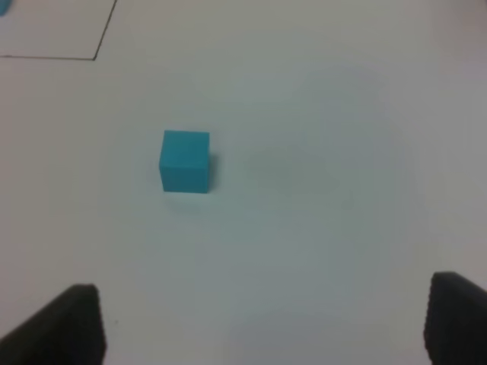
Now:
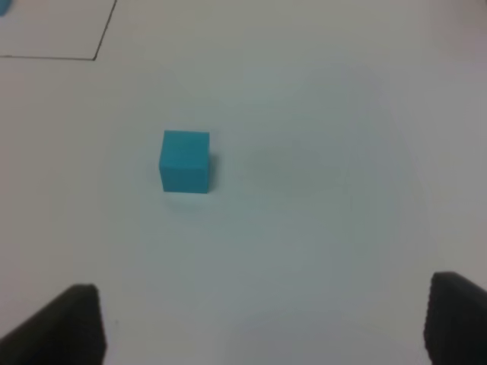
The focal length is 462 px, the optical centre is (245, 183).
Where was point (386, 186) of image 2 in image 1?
[386, 186]
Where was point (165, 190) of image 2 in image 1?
[165, 190]
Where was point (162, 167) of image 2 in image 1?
[162, 167]
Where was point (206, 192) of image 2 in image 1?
[206, 191]
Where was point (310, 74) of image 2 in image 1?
[311, 74]
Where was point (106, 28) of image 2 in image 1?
[106, 28]
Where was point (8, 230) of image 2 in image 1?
[8, 230]
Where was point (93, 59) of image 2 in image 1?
[94, 59]
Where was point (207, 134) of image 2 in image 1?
[207, 134]
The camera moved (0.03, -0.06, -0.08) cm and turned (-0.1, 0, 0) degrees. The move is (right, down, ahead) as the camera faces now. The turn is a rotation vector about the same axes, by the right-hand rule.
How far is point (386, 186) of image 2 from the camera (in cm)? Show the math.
Match in image 1: (386, 186)
Lens distortion: small
Corrected for the turn = (386, 186) rotated by (0.1, 0, 0) degrees = (386, 185)
Parallax in y = 185 - 186 = -1 px, too small to triangulate
Depth by eye ≈ 43.3 cm
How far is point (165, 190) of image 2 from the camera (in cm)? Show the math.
Match in image 1: (165, 190)
Lens distortion: small
Corrected for the turn = (165, 190) rotated by (0.1, 0, 0) degrees = (165, 189)
Parallax in y = 189 - 190 = -1 px, too small to triangulate
Depth by eye ≈ 41.8 cm
